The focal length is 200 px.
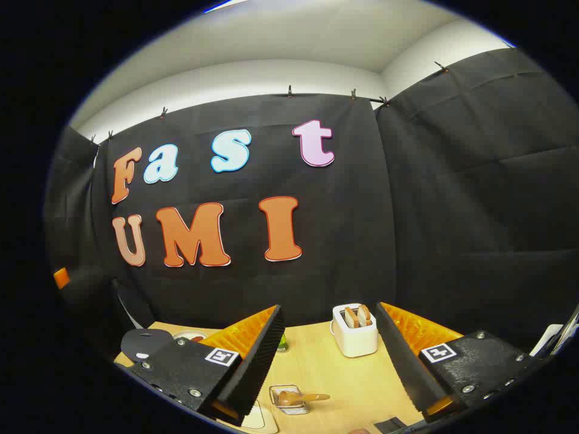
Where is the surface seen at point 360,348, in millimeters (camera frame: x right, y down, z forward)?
(205, 489, 461)

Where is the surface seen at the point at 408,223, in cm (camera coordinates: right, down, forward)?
(57.3, 3.7, 81.0)

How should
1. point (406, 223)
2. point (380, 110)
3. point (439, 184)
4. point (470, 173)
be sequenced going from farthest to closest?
point (380, 110) > point (406, 223) > point (439, 184) > point (470, 173)

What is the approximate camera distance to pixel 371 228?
88.4 cm

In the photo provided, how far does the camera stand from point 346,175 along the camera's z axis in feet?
2.94

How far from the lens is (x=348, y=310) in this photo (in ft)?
1.84

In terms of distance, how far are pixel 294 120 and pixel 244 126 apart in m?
0.26

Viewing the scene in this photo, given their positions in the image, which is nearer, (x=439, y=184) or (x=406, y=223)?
(x=439, y=184)

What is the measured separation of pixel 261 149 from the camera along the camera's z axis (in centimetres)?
87.1

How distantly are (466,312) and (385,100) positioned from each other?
1.39 metres

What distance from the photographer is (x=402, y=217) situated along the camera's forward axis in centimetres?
85.1

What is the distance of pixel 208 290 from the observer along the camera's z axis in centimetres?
83.5

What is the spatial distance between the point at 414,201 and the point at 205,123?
3.787 ft

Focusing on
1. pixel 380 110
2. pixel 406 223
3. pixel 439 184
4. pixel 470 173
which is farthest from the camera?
pixel 380 110

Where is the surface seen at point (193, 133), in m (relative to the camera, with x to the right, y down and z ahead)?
(-0.530, -0.492, 0.845)

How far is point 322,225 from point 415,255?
48.5 cm

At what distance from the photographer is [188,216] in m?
0.83

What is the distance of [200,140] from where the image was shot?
0.85 meters

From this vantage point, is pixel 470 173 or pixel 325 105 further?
pixel 325 105

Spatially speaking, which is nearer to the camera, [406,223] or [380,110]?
[406,223]

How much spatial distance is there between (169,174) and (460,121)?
4.446 ft

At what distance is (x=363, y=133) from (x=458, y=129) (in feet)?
1.72

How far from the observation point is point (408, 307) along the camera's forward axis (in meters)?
0.76
